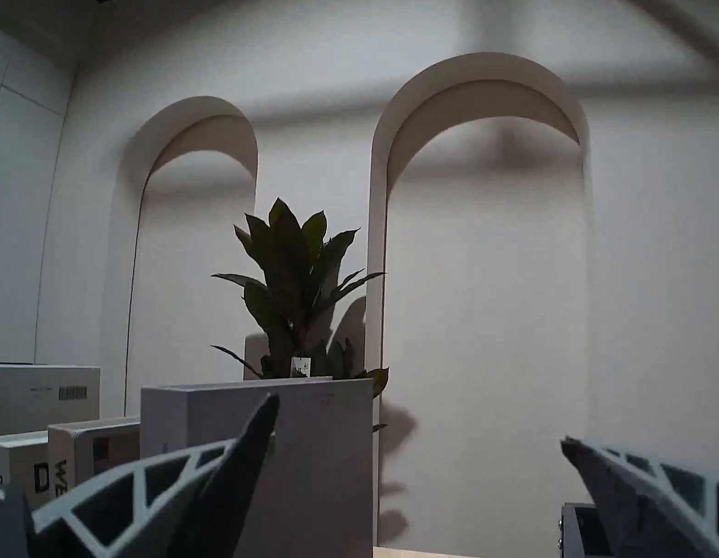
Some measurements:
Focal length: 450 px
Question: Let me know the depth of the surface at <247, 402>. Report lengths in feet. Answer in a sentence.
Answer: Its depth is about 0.8 feet.

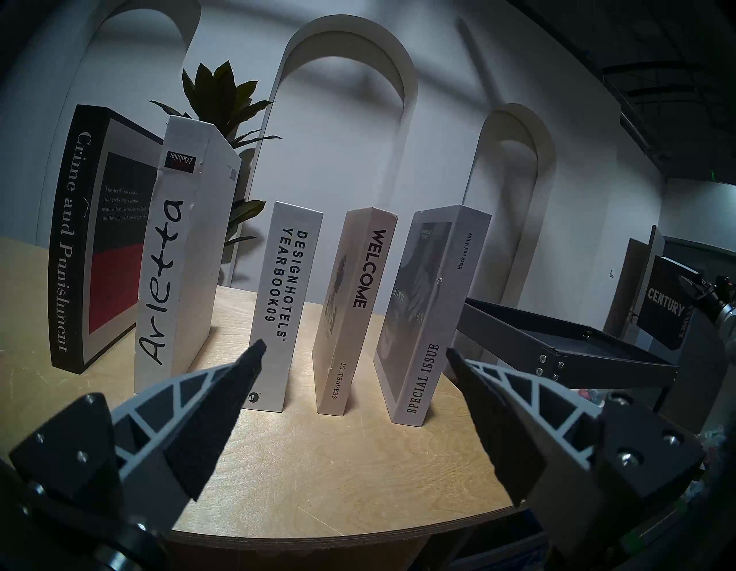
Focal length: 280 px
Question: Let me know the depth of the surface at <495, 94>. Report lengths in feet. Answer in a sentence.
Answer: Its depth is about 5.6 feet.

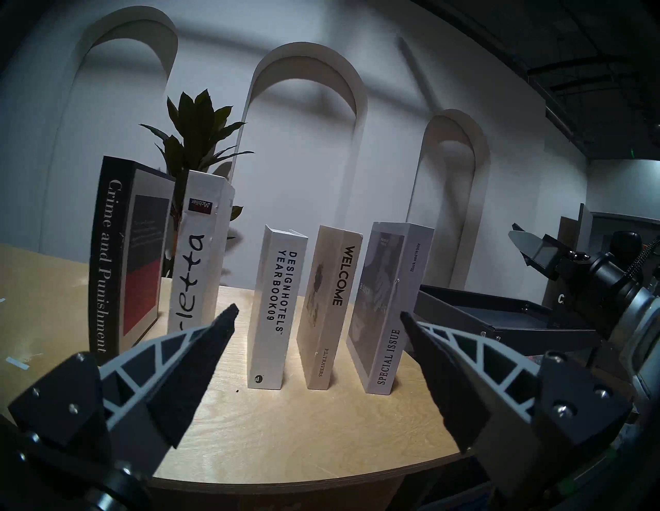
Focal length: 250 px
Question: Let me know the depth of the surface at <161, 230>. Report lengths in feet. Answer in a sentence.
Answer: Its depth is about 1.3 feet.

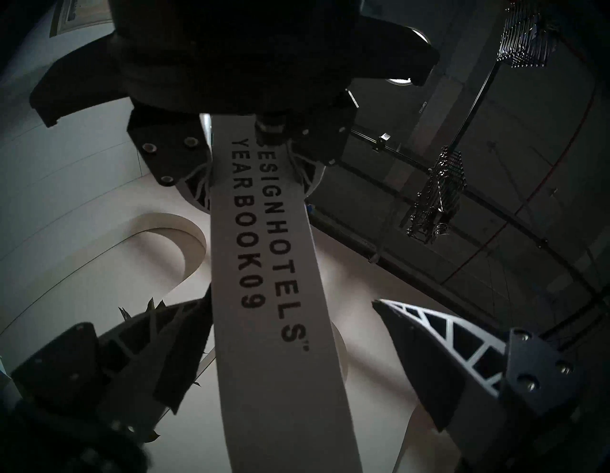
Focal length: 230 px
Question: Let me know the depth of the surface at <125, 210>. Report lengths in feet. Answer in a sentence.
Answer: Its depth is about 6.0 feet.

